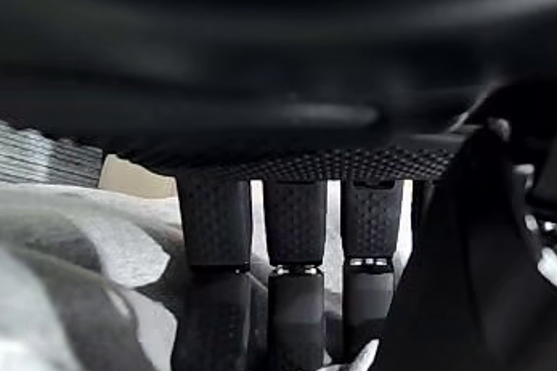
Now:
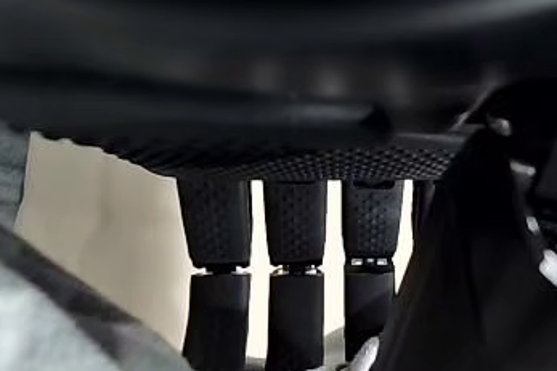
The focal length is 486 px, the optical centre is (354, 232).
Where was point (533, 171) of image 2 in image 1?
on the gripper
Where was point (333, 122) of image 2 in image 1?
on the gripper
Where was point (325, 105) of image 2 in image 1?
on the gripper
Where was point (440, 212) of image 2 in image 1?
on the gripper
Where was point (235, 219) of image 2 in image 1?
on the gripper
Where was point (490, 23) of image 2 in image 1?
on the gripper
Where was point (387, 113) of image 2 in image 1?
on the gripper
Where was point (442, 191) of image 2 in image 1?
on the gripper
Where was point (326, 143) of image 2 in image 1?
on the gripper
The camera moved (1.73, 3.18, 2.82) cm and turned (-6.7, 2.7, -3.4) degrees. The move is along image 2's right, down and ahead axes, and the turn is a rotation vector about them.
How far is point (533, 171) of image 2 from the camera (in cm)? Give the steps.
In image 1: it moves with the camera, so can't triangulate
Estimated depth ≈ 6.1 cm
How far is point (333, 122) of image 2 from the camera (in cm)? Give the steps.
In image 1: it moves with the camera, so can't triangulate
Estimated depth ≈ 6.9 cm
